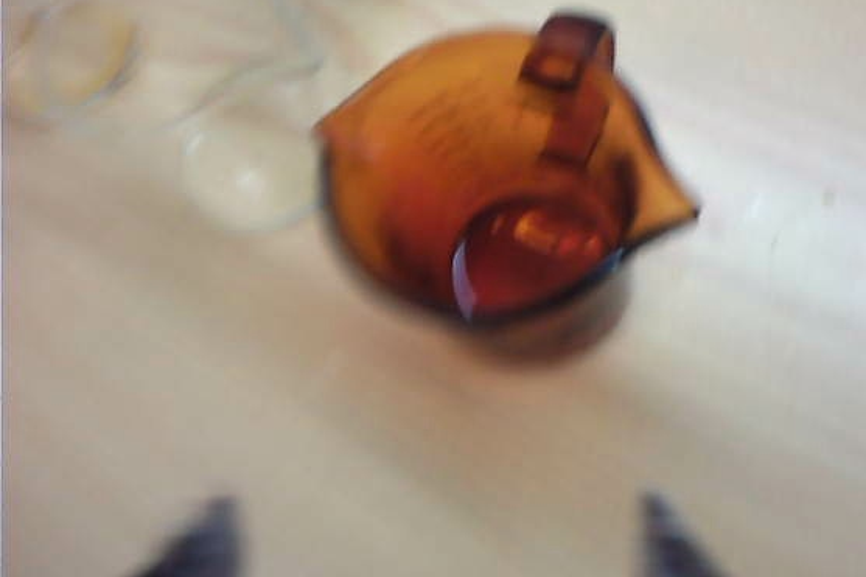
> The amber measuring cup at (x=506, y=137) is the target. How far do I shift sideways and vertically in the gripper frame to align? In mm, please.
right by 7, then up by 23
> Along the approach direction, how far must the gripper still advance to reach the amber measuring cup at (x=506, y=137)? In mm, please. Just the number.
69
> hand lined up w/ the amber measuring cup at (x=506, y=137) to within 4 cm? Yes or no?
Yes
